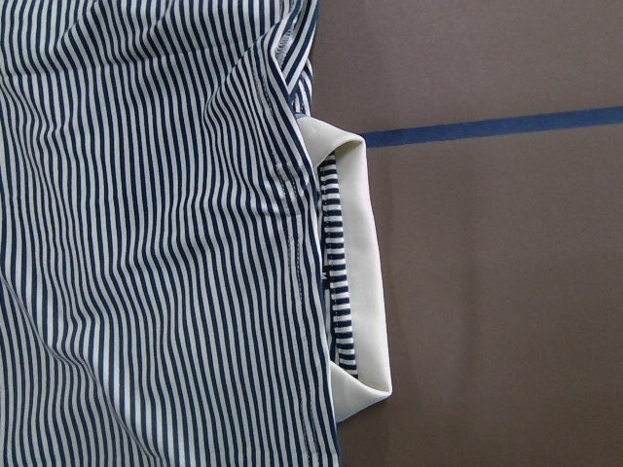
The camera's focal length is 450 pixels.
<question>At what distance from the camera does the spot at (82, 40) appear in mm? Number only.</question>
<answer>298</answer>
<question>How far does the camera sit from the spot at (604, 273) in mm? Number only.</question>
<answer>257</answer>
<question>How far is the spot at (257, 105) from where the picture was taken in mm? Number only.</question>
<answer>270</answer>
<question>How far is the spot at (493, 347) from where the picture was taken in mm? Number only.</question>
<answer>265</answer>
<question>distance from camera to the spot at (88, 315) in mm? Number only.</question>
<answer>291</answer>
